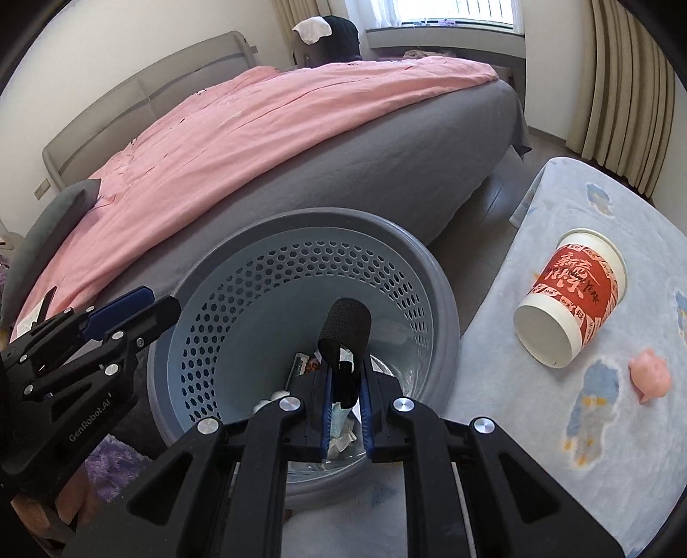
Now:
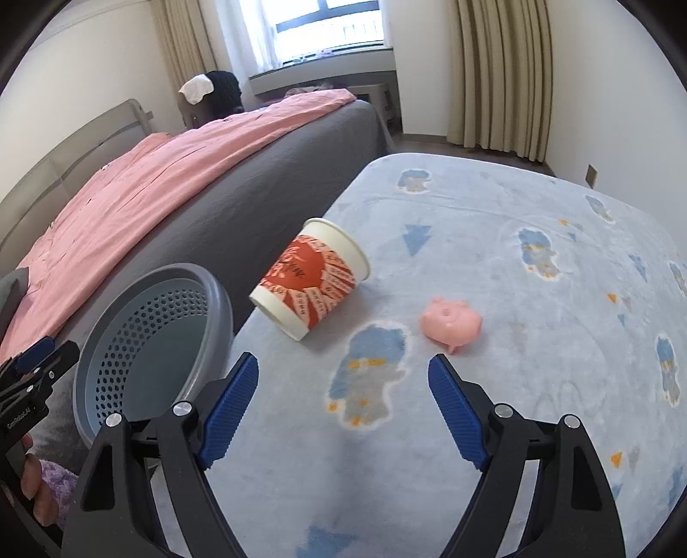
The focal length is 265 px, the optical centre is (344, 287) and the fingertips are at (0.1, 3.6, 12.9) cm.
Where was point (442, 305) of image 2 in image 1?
[654, 359]
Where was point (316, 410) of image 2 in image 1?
[554, 448]
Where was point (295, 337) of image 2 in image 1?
[545, 361]
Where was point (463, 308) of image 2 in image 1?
[664, 366]
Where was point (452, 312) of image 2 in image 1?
[659, 368]
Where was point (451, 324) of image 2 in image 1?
[659, 379]
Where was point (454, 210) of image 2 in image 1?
[636, 249]
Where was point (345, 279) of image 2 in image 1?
[610, 312]
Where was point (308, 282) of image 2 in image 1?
[599, 311]
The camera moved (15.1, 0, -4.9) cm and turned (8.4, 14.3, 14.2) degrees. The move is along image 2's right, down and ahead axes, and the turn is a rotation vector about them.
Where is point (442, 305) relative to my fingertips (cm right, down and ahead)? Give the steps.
In image 1: (654, 359)
Lens distortion: too large to triangulate
Depth ≈ 18.6 cm
Right of the camera ≈ 7.3 cm
Down from the camera ≈ 1.3 cm
From the fingertips = (right, down, depth) - fingertips = (7.3, 1.3, 18.6) - (0.1, 3.6, 12.9) = (7.2, -2.3, 5.7) cm
Is that point where the fingertips would close? no
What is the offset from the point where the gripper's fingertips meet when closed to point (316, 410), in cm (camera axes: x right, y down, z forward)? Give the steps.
In image 1: (554, 448)
Lens distortion: too large to triangulate
Depth ≈ 17.3 cm
Right of the camera ≈ -2.0 cm
Down from the camera ≈ 8.8 cm
From the fingertips = (right, down, depth) - fingertips = (-2.0, 8.8, 17.3) - (0.1, 3.6, 12.9) = (-2.1, 5.2, 4.4) cm
Is that point where the fingertips would close? no
